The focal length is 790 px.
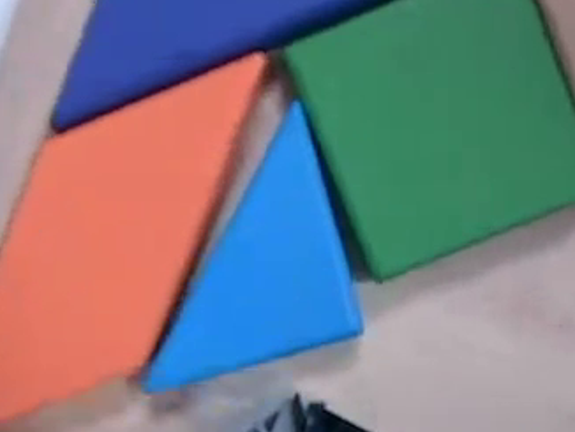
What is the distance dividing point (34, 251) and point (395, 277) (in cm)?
6.0

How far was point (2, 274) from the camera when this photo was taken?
0.137m

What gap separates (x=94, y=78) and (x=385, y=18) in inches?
1.89

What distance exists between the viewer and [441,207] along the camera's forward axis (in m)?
0.126

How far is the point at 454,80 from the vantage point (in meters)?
0.127

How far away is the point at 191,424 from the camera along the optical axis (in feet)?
0.442

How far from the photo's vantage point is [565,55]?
0.413 ft

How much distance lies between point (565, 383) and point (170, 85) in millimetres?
81

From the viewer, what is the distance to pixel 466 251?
0.426ft

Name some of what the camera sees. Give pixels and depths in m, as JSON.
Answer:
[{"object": "green square", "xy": [443, 111], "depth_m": 0.127}, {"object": "orange parallelogram", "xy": [103, 260], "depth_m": 0.134}, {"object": "light blue triangle", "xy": [265, 277], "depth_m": 0.129}]

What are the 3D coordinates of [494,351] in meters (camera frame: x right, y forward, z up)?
(0.034, 0.129, -0.022)

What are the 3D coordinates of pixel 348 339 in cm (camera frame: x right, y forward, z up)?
(1.0, 12.8, -2.0)

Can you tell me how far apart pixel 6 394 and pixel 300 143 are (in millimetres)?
64

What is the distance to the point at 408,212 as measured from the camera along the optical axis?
0.415 ft

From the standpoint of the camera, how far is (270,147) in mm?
130
